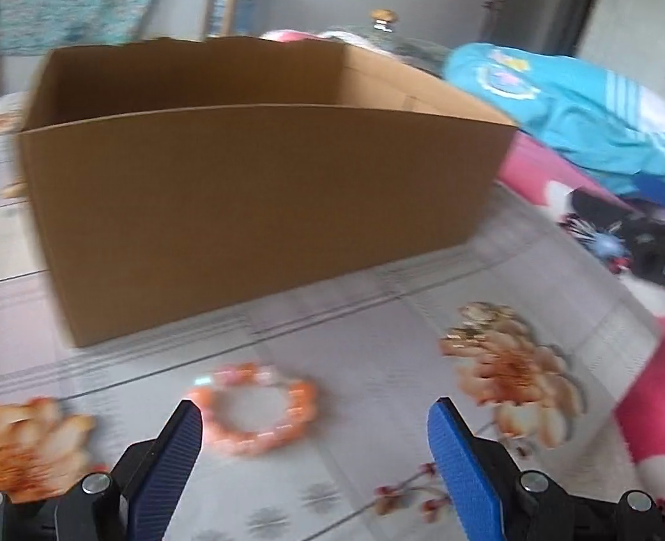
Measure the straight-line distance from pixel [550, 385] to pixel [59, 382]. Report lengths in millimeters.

284 millimeters

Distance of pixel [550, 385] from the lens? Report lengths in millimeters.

219 millimeters

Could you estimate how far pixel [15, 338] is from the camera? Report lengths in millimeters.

155 millimeters

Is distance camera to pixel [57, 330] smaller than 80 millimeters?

no

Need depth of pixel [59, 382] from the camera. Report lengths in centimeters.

15 centimeters

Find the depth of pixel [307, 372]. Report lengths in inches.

7 inches

